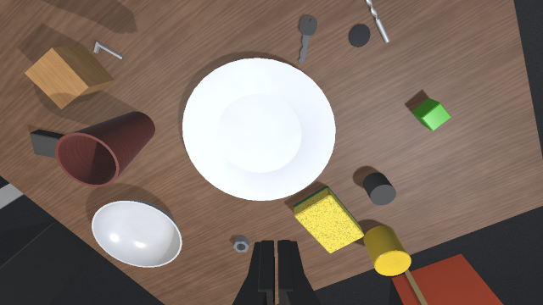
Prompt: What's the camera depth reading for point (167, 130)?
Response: 36.3 centimetres

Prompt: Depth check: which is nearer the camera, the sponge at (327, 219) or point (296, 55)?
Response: Point (296, 55)

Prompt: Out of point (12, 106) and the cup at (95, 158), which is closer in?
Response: The cup at (95, 158)

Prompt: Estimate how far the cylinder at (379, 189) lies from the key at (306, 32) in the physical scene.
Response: 23.8 centimetres

